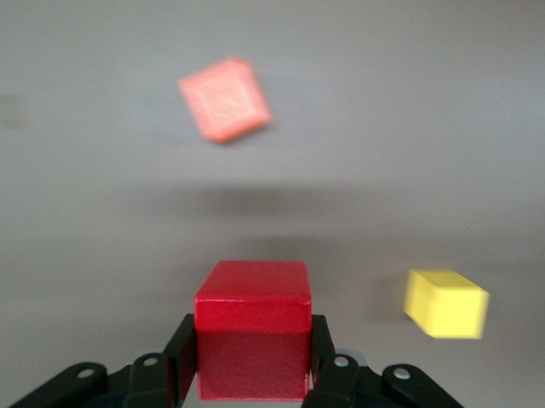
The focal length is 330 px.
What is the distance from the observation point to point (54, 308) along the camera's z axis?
1.052ft

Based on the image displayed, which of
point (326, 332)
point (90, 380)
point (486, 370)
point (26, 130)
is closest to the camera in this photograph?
point (90, 380)

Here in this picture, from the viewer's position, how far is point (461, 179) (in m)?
0.329

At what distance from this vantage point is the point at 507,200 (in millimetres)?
339

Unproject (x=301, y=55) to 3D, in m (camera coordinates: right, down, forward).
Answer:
(0.023, -0.134, 0.290)

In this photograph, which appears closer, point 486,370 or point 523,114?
point 523,114

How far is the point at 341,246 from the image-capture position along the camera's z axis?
1.092 ft

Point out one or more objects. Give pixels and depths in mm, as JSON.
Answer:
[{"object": "yellow cube", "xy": [446, 303], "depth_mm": 302}, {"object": "red block", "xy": [254, 340], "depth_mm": 141}]

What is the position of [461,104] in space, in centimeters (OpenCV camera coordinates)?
(17.8, -9.8, 31.3)

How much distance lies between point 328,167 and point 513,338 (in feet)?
0.990

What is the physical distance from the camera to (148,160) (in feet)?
0.978

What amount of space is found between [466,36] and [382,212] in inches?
7.00

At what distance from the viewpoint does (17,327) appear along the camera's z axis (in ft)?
1.054

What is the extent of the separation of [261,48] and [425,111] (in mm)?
163

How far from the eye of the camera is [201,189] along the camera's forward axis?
308mm

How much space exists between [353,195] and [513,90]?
0.596 feet

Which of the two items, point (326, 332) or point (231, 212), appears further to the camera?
point (231, 212)

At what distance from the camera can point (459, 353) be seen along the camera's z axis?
37.4 cm
